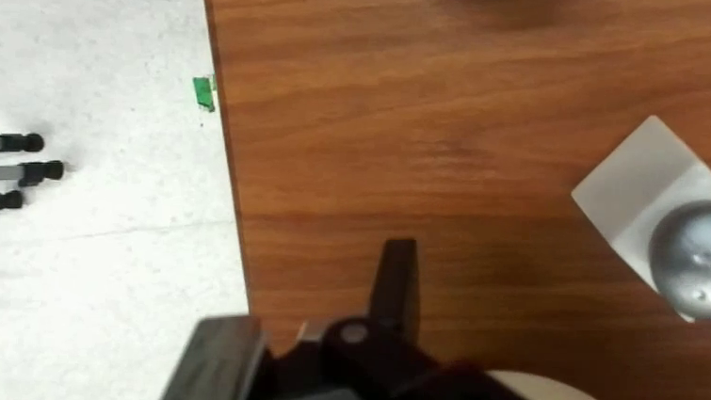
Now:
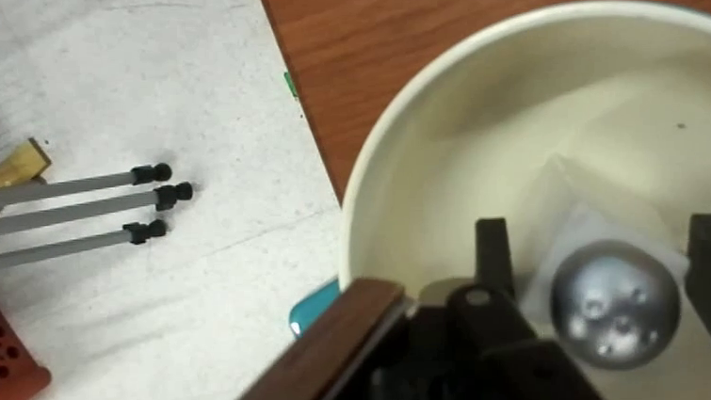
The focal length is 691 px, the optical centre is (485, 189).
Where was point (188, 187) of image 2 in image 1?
[59, 166]
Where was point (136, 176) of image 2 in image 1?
[2, 142]
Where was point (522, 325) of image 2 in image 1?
on the gripper
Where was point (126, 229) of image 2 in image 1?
out of view
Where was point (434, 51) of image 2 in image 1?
hidden
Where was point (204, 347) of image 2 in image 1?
[37, 331]
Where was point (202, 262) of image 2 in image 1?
[56, 244]
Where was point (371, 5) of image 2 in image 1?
[335, 294]
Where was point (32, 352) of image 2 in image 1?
out of view
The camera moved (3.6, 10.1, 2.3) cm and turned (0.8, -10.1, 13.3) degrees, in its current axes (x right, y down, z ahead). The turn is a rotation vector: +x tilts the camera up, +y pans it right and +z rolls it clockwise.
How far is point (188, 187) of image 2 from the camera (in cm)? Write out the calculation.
In image 1: (59, 166)
Lens distortion: small
Without the rotation = (59, 166) rotated by (-0.8, 10.1, -13.3) degrees = (217, 254)
Disparity in y = 254 - 187 = 67 px
Pixels from centre = 254 - 189 = 65 px
Depth = (focal length * move down - pixels from centre * move ahead) / disparity = (691 * 10.1 - 65 * 2.3) / 67 = (6979.1 - 149.5) / 67 = 6829.6 / 67 = 101.9 cm
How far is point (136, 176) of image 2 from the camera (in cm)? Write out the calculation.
In image 1: (2, 142)
Lens distortion: small
Without the rotation = (2, 142) rotated by (-0.8, 10.1, -13.3) degrees = (167, 244)
Disparity in y = 244 - 176 = 68 px
Pixels from centre = 244 - 189 = 55 px
Depth = (focal length * move down - pixels from centre * move ahead) / disparity = (691 * 10.1 - 55 * 2.3) / 68 = (6979.1 - 126.5) / 68 = 6852.6 / 68 = 100.8 cm
